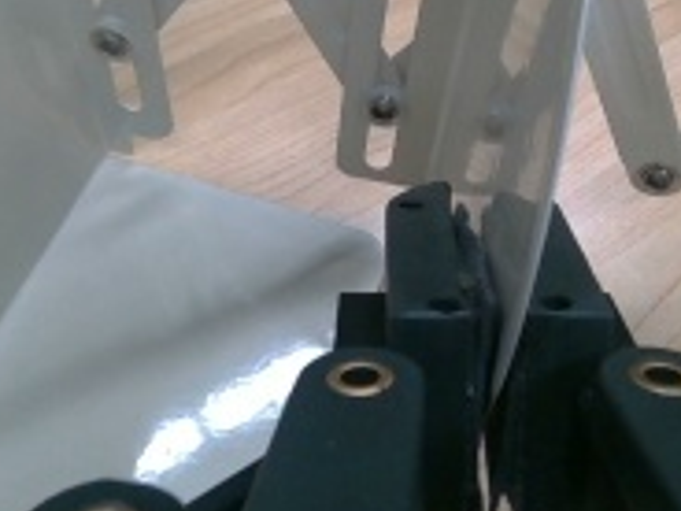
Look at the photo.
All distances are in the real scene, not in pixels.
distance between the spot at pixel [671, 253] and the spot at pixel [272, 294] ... 113 millimeters
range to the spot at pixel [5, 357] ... 203 millimeters
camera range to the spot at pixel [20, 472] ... 189 millimeters
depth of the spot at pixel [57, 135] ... 211 millimeters
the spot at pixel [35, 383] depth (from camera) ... 200 millimeters
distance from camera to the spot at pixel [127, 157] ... 230 millimeters
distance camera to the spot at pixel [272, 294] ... 213 millimeters
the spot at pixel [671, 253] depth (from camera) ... 224 millimeters
